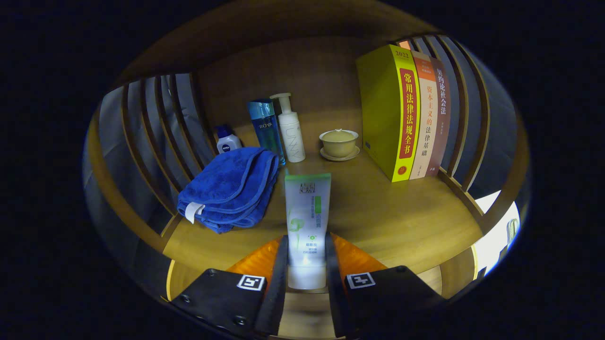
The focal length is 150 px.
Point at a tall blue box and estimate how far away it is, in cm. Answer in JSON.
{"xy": [266, 129], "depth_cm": 34.5}
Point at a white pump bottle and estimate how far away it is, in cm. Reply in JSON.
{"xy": [290, 129], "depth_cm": 37.2}
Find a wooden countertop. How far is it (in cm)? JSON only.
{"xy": [401, 213], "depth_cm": 21.3}
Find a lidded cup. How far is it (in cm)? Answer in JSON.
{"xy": [339, 140], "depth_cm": 33.8}
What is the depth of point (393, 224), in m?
0.20
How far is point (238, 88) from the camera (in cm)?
33.0
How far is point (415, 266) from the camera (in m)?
0.13
